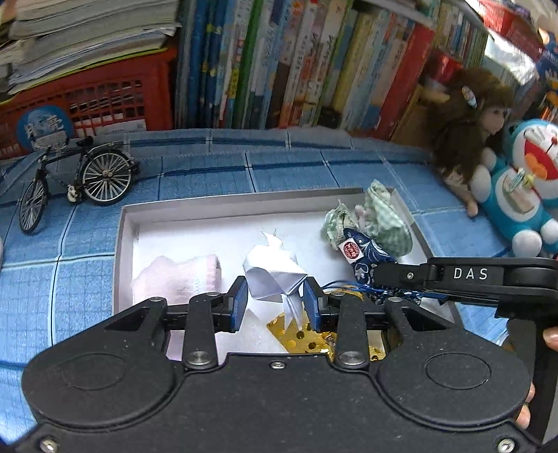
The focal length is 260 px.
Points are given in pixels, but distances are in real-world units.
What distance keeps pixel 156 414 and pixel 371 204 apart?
230 millimetres

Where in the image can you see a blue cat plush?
(523, 195)

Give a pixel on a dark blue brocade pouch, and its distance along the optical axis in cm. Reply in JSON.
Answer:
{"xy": [363, 251], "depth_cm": 21.7}

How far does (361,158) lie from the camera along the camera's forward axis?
14.72 inches

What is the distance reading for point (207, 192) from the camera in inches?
11.05

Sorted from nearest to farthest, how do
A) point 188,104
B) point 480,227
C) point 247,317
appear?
point 247,317
point 188,104
point 480,227

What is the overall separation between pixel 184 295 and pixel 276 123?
0.308m

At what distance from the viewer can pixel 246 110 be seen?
0.344 m

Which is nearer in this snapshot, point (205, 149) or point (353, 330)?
point (353, 330)

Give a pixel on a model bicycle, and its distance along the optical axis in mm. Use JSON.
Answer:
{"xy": [77, 181], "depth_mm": 230}

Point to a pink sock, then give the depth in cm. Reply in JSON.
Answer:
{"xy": [178, 279], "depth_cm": 16.1}

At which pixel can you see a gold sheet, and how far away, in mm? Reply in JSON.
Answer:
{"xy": [303, 335], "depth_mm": 172}

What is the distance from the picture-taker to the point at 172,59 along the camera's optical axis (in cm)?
23.6

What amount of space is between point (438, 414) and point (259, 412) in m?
0.038

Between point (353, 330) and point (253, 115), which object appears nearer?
point (353, 330)

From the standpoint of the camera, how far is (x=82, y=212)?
0.226m

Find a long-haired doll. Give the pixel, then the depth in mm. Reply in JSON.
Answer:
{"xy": [467, 132], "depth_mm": 327}

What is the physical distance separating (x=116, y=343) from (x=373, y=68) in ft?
1.450

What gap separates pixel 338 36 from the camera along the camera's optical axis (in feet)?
0.953

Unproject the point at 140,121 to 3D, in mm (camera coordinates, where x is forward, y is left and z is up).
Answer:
(266, 165, 119)

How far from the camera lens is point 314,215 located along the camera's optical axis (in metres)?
0.280

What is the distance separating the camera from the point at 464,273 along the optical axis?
0.109m

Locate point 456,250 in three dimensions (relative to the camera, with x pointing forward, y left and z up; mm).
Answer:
(298, -248, -42)
